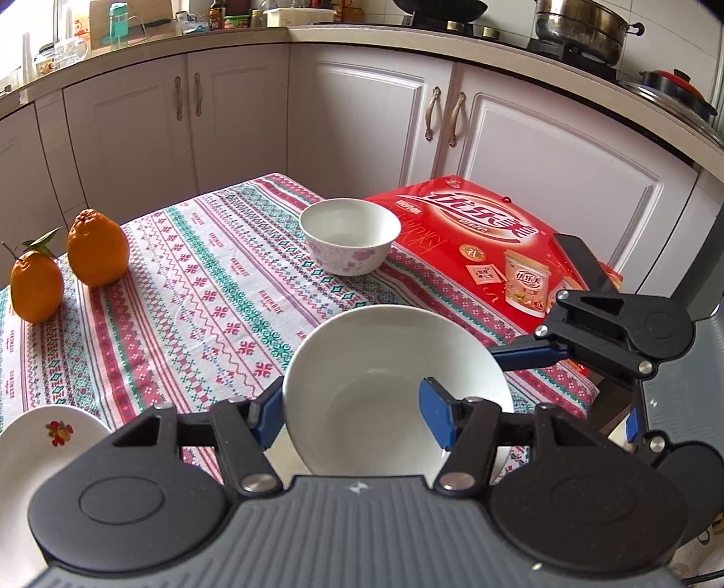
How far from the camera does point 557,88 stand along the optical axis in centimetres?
48.4

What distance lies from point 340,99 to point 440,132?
356 millimetres

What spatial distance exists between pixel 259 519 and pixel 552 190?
0.766 m

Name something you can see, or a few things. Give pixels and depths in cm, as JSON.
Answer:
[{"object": "wide white ceramic bowl", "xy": [398, 385], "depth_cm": 17.5}]

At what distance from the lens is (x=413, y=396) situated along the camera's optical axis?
173 millimetres

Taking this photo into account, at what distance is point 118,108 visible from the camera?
0.629 metres

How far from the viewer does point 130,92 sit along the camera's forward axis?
629 mm

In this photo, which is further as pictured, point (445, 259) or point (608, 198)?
point (608, 198)

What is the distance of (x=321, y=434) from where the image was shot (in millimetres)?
146

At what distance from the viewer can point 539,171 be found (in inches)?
24.18

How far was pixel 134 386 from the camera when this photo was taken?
9.42 inches

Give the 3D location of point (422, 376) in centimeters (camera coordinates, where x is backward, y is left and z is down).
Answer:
(-17.5, -3.4, 3.9)

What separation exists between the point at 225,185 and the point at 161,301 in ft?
2.962

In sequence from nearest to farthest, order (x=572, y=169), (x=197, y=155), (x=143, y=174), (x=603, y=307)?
(x=603, y=307) < (x=572, y=169) < (x=143, y=174) < (x=197, y=155)

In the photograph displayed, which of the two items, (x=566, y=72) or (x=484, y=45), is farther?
(x=484, y=45)

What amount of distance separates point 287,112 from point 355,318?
1.171m

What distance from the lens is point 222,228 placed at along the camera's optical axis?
0.422 m

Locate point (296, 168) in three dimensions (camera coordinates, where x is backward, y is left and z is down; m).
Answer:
(-1.196, 0.238, -0.516)
